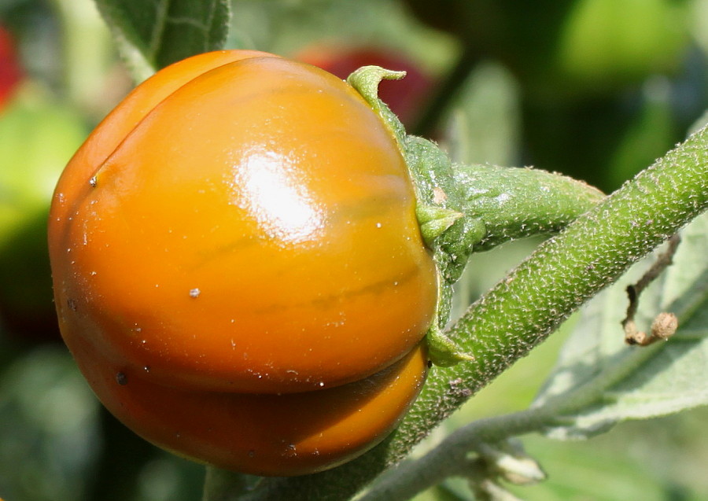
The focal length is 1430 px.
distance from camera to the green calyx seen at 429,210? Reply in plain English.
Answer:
By my estimate, the green calyx seen at 429,210 is 0.169 m from the camera.
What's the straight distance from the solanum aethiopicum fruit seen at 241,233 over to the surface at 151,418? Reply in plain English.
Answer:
The Euclidean distance from the solanum aethiopicum fruit seen at 241,233 to the surface at 151,418 measures 0.027 m.
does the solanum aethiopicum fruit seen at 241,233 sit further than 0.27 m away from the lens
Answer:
no
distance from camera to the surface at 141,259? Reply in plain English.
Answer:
In camera coordinates, the surface at 141,259 has a depth of 0.158 m.
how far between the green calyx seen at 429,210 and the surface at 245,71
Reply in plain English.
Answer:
Between the green calyx seen at 429,210 and the surface at 245,71, the distance is 0.027 m.
